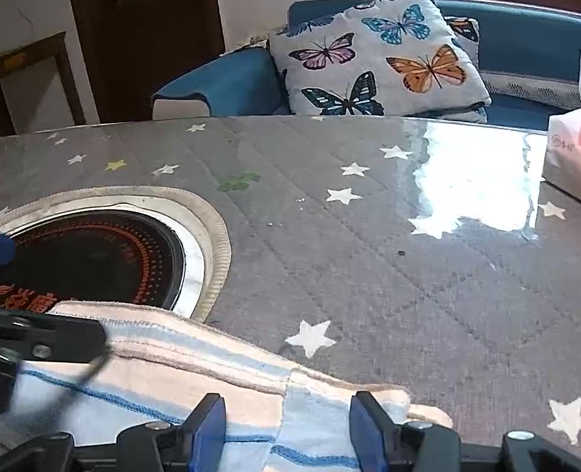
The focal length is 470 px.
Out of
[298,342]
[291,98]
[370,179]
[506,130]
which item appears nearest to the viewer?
[298,342]

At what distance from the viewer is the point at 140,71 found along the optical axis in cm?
240.5

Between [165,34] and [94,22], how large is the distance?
1.407 ft

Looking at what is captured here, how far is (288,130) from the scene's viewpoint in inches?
18.56

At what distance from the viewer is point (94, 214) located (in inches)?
14.70

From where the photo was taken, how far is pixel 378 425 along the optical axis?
0.104m

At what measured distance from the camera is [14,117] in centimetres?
265.9

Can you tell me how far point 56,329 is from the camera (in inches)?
5.85

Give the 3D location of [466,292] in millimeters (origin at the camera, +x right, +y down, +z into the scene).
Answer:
(93, 28, 234)

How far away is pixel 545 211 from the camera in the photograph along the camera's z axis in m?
0.295

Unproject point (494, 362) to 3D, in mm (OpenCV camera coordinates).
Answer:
(93, 55, 191)

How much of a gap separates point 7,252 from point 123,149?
287 mm

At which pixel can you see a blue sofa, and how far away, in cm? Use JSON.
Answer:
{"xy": [538, 34], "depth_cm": 138.9}

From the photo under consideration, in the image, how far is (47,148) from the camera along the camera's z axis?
1.865 feet

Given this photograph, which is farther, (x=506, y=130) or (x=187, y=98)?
(x=187, y=98)

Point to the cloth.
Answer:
[224,392]

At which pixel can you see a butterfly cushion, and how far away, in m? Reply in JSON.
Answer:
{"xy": [378, 59], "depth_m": 1.357}

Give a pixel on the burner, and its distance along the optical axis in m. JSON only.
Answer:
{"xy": [99, 260], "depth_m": 0.311}

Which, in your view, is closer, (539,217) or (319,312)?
(319,312)

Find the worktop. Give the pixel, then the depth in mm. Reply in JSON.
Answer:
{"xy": [444, 267], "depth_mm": 254}

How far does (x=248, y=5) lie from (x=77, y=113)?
49.05 inches

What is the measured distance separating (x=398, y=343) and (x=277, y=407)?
0.279 ft
